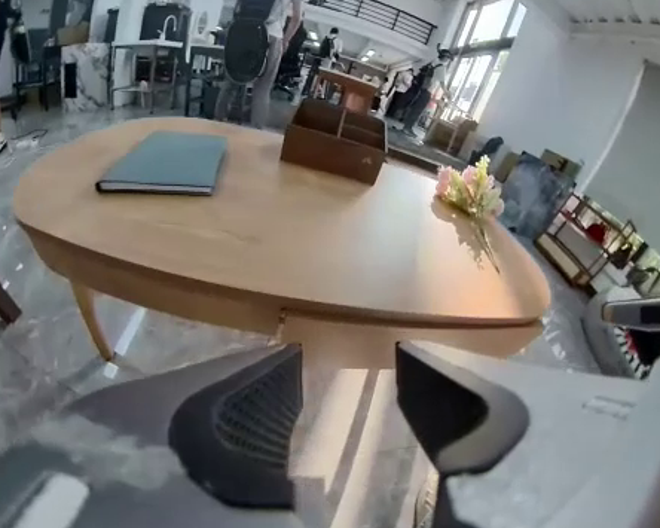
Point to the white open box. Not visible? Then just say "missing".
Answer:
missing
